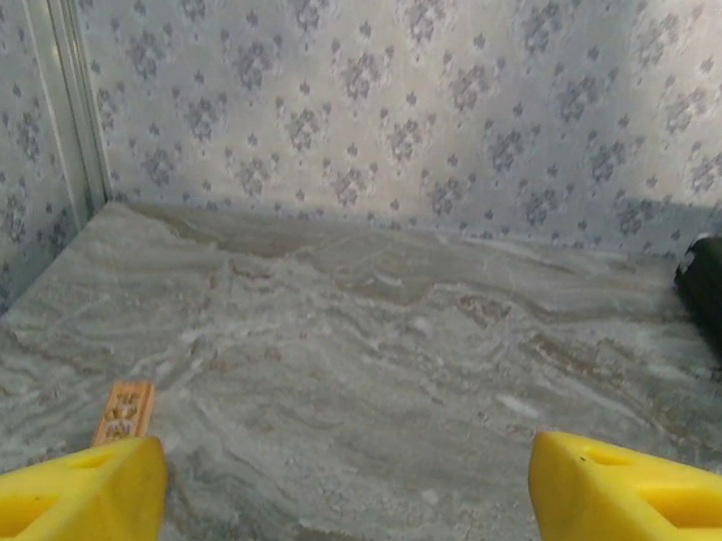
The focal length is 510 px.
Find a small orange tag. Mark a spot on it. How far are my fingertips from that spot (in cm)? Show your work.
Where the fingertips would meet: pixel (345, 463), depth ≈ 9.3 cm
Small orange tag: pixel (126, 411), depth ≈ 35.2 cm
Ahead = object depth − fingertip depth = 35.2 − 9.3 = 25.9 cm
Right of the fingertips ≈ -14.7 cm
Down from the fingertips ≈ 6.2 cm
Straight-line distance = √(ahead² + right² + down²) = √(25.9² + (-14.7)² + 6.2²) = 30.4 cm
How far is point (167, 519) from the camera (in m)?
0.31
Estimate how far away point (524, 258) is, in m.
0.58
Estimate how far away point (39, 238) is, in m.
0.56
